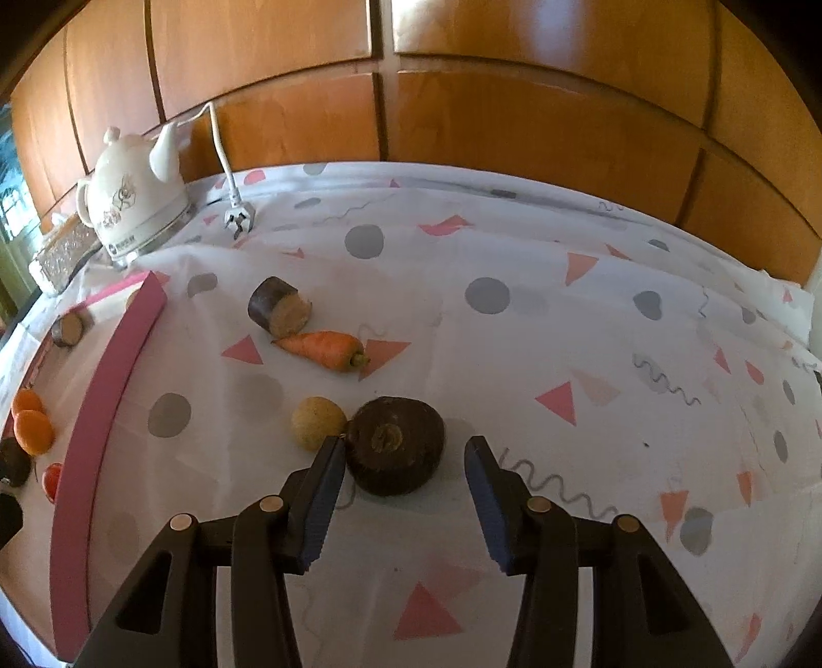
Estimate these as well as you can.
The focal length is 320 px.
Looking at the carrot @ (324, 350), how wide is it (cm)? Just the number.
Answer:
1.8
Depth reading at the small potato @ (317, 423) (cm)? Just the number.
Answer:
13.0
I need to know which is nearer the camera, the dark round root @ (394, 445) or the patterned cloth @ (591, 360).
Answer:
dark round root
